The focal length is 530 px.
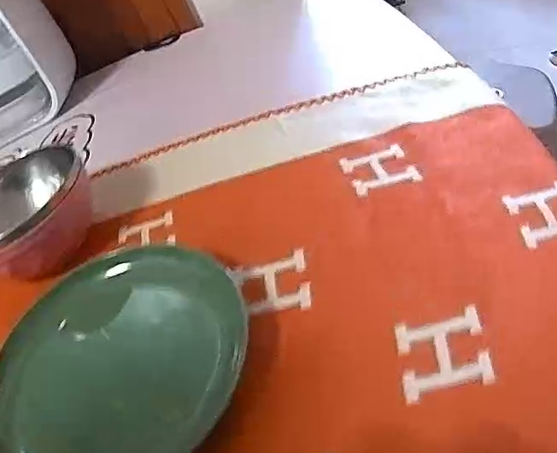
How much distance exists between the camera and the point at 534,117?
0.899m

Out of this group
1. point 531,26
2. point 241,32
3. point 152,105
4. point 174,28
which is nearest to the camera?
point 152,105

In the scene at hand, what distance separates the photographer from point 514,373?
0.223 m

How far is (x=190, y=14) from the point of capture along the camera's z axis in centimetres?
69.1

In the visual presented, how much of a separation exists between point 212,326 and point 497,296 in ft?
0.508

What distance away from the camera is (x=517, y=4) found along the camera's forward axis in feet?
7.166

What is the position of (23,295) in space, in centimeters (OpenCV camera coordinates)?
(-19.9, 4.9, 37.2)

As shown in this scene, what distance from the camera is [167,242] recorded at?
36.2cm

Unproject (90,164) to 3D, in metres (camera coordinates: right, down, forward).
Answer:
(-0.180, -0.066, 0.490)

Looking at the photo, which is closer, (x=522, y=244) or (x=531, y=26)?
(x=522, y=244)

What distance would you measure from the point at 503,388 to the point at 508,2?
254.8cm

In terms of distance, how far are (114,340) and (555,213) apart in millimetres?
279

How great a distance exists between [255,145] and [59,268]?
0.601 feet

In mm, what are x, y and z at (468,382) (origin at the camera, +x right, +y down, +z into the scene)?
(92, 67, 227)

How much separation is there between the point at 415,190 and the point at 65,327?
0.243 m

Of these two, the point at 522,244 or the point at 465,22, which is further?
the point at 465,22

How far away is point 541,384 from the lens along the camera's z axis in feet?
0.705

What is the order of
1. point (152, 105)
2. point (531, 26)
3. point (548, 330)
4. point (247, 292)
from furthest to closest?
1. point (531, 26)
2. point (152, 105)
3. point (247, 292)
4. point (548, 330)

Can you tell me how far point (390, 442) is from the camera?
21.6 cm

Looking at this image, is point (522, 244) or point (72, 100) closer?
point (522, 244)

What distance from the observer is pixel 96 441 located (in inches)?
9.74

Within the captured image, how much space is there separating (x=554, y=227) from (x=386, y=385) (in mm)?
141

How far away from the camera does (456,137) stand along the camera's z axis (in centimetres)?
35.8
